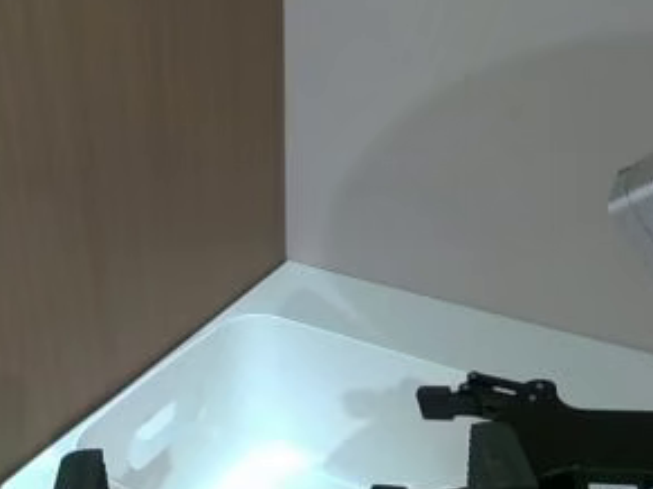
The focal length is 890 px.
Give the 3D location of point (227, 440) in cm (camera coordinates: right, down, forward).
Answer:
(-7.3, 14.2, 65.3)

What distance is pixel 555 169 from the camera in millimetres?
787

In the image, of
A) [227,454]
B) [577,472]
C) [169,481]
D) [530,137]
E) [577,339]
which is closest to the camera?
[577,472]

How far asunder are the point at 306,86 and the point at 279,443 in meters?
0.360

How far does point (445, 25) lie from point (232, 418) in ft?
1.256

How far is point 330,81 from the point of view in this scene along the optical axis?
851mm

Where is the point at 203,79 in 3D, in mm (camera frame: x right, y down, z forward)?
(-107, -143, 753)

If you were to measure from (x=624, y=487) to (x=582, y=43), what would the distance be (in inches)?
16.79

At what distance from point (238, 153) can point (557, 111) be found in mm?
289

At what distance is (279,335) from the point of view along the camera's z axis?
638 millimetres

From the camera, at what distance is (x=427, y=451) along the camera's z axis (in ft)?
2.014

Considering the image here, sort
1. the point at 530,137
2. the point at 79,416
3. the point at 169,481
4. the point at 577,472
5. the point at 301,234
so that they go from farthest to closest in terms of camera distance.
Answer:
the point at 301,234, the point at 530,137, the point at 79,416, the point at 169,481, the point at 577,472

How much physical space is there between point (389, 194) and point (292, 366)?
282 millimetres

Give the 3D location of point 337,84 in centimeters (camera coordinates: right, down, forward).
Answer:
(1.0, -15.5, 84.8)

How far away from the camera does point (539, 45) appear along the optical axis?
747mm

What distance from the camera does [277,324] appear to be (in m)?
0.636

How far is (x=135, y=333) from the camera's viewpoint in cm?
75.4

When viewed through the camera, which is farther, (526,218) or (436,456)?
(526,218)

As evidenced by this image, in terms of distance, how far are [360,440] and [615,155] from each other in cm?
32.8

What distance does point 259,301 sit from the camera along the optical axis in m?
0.899

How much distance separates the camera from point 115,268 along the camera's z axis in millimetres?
710

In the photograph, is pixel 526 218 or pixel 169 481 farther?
pixel 526 218
